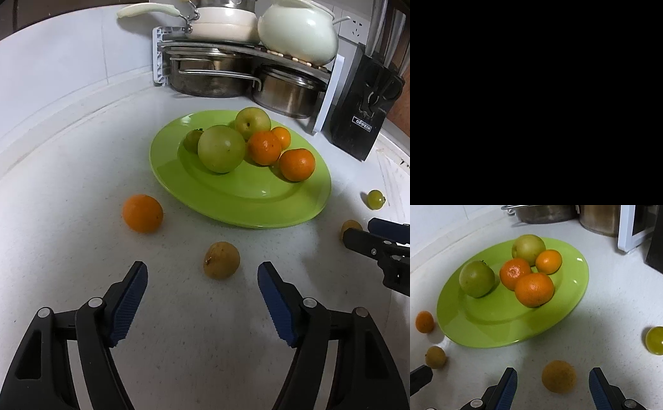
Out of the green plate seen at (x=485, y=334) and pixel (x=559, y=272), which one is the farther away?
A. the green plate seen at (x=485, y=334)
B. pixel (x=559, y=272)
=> B
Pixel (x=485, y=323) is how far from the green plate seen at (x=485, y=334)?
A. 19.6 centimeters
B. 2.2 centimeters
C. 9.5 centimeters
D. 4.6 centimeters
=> B
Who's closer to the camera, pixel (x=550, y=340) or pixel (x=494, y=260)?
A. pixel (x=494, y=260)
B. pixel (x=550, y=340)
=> B
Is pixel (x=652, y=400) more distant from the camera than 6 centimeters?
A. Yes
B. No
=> A
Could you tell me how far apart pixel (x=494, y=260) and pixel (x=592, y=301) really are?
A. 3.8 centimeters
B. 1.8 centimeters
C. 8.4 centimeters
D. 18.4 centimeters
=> D
